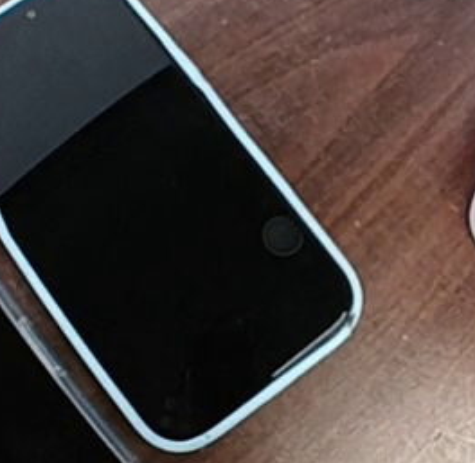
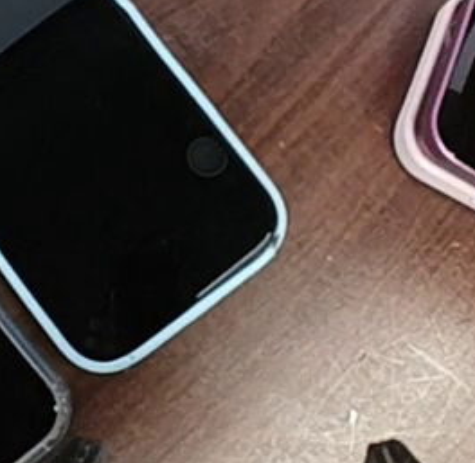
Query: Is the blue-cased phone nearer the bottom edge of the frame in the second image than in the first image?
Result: No
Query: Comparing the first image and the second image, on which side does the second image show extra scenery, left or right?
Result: Right
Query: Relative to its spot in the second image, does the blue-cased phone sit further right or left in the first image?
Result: Right
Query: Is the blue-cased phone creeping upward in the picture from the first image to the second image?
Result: Yes
